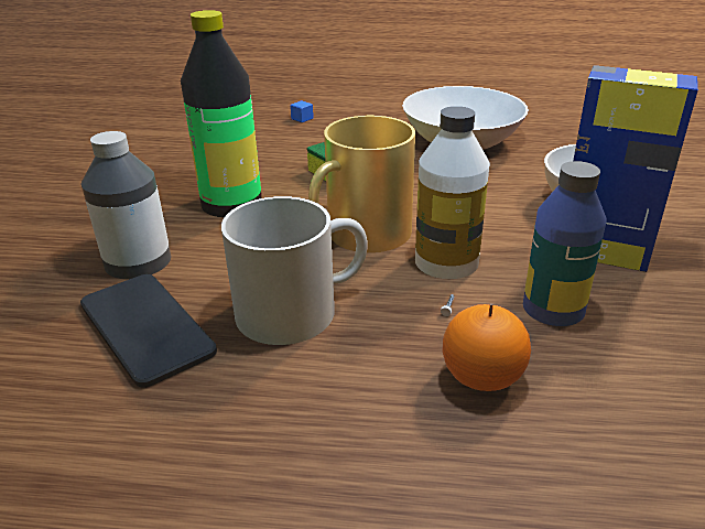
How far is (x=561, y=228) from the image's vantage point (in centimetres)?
50.3

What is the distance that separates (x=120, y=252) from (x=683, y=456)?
0.495 meters

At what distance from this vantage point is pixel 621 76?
0.547 m

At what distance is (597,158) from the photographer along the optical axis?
57.9 centimetres

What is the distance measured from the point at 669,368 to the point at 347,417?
10.20 inches

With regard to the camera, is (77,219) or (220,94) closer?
(220,94)

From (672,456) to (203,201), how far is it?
0.524 meters

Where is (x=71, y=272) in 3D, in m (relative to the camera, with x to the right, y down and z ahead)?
(-0.273, 0.008, 0.635)

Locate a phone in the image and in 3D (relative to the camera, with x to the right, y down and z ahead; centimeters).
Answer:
(148, 330), at (-17.1, 5.5, 54.6)

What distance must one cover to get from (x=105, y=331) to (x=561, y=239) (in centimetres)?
38.2

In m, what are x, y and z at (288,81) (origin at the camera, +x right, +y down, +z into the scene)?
(-0.112, -0.319, 1.124)

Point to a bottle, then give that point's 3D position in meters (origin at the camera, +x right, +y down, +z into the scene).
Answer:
(219, 119), at (-0.135, -0.147, 0.660)

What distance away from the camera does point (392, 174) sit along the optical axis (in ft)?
2.012

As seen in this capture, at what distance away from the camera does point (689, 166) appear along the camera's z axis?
81.3cm

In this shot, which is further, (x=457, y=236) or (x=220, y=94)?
(x=220, y=94)

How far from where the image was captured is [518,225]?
697mm

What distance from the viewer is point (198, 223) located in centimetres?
71.2

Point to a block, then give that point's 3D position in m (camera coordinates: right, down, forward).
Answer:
(301, 111), at (-0.075, -0.224, 0.947)

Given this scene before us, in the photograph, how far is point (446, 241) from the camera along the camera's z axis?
0.592 meters

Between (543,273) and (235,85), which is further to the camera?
(235,85)
